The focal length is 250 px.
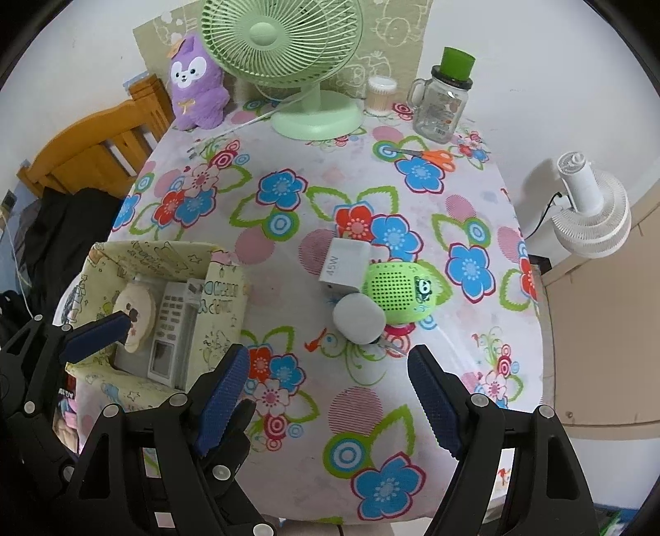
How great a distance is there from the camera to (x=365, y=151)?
0.376 metres

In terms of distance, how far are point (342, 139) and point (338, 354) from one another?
34.6cm

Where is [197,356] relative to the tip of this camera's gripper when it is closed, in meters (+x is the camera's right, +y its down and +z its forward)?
(-0.102, 0.021, 0.044)

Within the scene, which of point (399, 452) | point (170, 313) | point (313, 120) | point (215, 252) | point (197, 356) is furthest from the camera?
point (313, 120)

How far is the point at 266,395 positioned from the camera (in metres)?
0.251

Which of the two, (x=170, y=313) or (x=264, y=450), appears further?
(x=170, y=313)

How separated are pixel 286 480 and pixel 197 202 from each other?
397 millimetres

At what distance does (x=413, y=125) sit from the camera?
0.400 metres

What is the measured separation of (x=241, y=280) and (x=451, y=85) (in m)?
0.419

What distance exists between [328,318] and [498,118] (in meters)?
0.623

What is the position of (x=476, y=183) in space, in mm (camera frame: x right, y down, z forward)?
(254, -170, 358)

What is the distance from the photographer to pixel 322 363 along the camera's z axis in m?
0.263

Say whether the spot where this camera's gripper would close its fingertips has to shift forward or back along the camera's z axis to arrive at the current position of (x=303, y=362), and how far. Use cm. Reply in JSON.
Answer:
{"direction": "forward", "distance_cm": 13.5}

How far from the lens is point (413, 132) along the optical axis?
0.401 meters

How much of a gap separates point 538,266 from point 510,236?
3.912 ft

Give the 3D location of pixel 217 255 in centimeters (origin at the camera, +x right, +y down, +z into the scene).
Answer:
(-9.5, -2.3, 20.3)

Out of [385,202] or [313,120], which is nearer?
[385,202]

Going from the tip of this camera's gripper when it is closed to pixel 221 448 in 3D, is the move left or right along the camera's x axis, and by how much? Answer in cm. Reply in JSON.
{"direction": "left", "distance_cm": 4.5}

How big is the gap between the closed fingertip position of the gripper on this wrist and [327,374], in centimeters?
14.4

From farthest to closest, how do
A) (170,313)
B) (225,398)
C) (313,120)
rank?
(313,120)
(170,313)
(225,398)

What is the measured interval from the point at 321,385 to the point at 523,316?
0.944 ft

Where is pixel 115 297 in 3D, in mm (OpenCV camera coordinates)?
(-282, 21, 251)

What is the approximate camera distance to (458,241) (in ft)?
1.037

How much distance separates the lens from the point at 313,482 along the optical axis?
0.214 meters

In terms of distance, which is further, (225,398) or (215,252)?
(215,252)

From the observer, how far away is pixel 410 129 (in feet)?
1.325

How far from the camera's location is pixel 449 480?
20.6 cm
